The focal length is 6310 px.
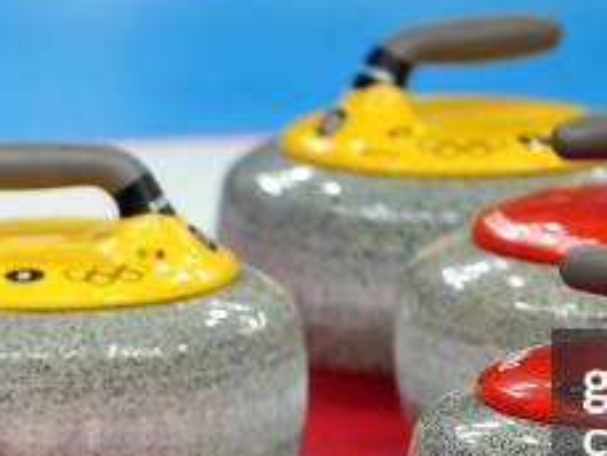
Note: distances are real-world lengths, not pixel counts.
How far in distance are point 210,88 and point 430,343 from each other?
4857 mm

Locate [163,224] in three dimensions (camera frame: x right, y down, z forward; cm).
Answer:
(-14, 0, 620)

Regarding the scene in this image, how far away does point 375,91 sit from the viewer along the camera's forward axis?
24.2 feet

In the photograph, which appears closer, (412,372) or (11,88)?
(412,372)

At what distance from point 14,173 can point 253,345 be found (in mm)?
332

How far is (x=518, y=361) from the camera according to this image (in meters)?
5.35

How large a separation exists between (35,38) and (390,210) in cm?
521

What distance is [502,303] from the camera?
6.26 m

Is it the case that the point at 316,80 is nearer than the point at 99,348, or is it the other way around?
the point at 99,348

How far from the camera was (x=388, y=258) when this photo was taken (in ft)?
23.2

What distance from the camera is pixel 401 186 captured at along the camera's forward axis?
281 inches

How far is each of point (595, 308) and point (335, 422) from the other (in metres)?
0.87

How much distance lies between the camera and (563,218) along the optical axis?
6.38m

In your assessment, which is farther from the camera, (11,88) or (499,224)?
(11,88)

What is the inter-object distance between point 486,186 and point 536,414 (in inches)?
80.4

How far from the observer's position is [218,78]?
1140 centimetres

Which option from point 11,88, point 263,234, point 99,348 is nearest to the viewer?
point 99,348

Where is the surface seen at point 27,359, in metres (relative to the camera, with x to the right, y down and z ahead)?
(-0.26, 0.12, 5.87)

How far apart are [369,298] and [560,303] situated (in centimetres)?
89

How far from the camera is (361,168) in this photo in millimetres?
7230

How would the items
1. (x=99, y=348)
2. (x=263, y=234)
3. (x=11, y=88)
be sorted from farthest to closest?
1. (x=11, y=88)
2. (x=263, y=234)
3. (x=99, y=348)

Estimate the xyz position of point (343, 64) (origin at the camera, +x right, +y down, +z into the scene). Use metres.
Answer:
(0.07, -0.30, 11.61)

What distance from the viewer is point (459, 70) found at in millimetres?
11708
